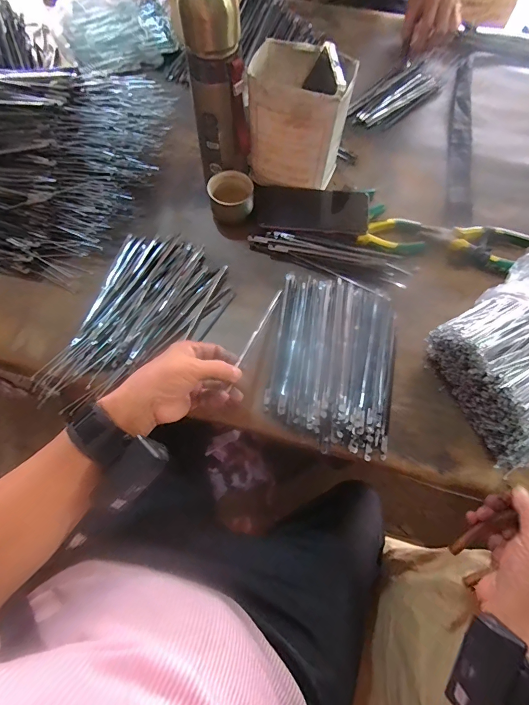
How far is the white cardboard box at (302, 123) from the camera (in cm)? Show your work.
Edge pixels: (300, 42), (300, 188)
Real size: about 19.9 cm
Size in pixels = 188 - 42 = 146 px
Focal length: about 380 px
Depth = focal length * real size / size in pixels = 380 * 19.9 / 146 = 51.8 cm
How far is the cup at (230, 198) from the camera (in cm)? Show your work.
Edge pixels: (230, 170), (230, 225)
Real size: about 7.9 cm
Size in pixels = 225 - 170 = 55 px
Depth = focal length * real size / size in pixels = 380 * 7.9 / 55 = 54.6 cm
